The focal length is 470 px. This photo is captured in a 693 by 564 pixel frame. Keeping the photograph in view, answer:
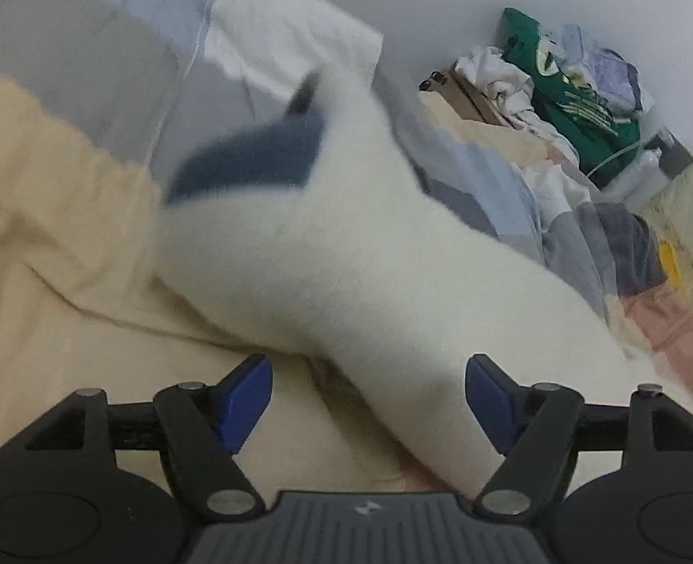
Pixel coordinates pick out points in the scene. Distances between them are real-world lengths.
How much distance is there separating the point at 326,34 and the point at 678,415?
1.460ft

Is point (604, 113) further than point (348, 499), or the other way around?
point (604, 113)

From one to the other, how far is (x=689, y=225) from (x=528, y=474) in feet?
3.004

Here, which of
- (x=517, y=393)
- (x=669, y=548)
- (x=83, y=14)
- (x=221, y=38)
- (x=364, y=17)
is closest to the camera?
(x=669, y=548)

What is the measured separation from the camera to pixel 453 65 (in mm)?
1039

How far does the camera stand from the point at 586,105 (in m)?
0.978

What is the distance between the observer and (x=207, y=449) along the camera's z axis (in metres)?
0.077

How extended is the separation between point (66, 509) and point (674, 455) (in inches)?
3.81

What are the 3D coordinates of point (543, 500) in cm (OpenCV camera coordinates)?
(2.9, 3.3, 6.0)

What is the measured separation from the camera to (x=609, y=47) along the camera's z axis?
1.036 metres

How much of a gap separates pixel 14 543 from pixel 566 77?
1.186m

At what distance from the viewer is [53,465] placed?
0.063 metres

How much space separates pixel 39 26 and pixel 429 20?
0.929 meters

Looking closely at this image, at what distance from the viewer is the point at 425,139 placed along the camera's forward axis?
1.458ft

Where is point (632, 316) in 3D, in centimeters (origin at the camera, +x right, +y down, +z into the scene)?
(37.9, 5.0, 54.5)

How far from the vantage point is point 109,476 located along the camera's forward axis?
64 mm

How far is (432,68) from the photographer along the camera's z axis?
1.066 m

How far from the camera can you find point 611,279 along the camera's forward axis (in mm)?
574

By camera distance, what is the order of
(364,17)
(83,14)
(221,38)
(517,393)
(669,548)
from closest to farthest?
(669,548) < (517,393) < (83,14) < (221,38) < (364,17)

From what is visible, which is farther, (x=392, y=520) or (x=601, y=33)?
(x=601, y=33)

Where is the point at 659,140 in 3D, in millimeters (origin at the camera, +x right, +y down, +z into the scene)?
(847, -375, 1030)

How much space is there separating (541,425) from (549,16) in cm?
121.6

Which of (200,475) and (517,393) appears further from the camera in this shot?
(517,393)
